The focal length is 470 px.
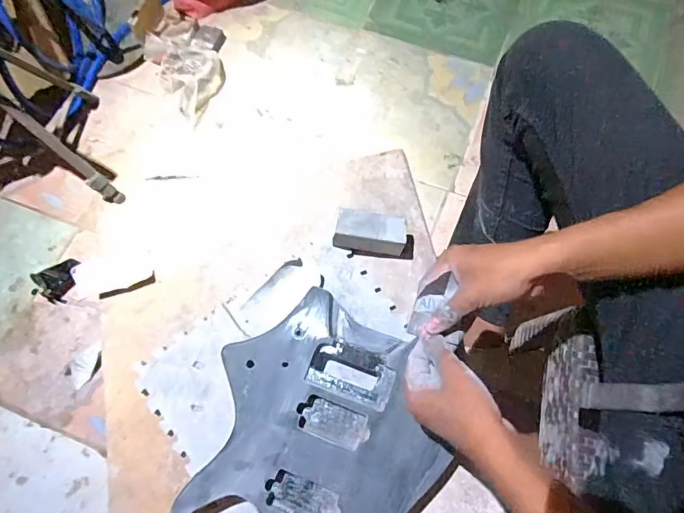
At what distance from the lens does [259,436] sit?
1.687 ft

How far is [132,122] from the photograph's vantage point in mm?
1235

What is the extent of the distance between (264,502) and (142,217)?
0.822 metres

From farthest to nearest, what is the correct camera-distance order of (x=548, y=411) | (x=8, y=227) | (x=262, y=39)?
(x=262, y=39)
(x=8, y=227)
(x=548, y=411)

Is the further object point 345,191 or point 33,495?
point 33,495

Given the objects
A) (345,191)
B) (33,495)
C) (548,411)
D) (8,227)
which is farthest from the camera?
(8,227)

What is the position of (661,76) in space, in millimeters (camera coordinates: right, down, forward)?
(840, -474, 1164)

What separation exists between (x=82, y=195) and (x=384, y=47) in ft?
2.792

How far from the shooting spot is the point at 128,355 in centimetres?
61.1

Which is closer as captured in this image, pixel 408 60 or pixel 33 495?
pixel 33 495

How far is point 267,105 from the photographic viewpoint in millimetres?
1236

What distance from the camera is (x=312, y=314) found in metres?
0.559

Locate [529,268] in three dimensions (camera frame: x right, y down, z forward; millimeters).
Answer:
(168, 11, 404)

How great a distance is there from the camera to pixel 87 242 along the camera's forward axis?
3.675 feet

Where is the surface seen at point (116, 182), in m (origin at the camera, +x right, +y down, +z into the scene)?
(-0.546, -0.181, 1.181)

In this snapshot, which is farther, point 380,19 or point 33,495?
point 380,19

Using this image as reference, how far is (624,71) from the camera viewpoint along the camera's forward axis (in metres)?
0.467

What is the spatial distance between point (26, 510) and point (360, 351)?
0.823 metres

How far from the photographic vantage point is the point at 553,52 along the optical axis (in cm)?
49.3

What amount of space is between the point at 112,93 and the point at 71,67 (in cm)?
11.5

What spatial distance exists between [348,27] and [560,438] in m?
1.183

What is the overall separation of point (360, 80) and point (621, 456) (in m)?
1.073

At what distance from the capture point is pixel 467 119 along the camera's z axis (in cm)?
116.5
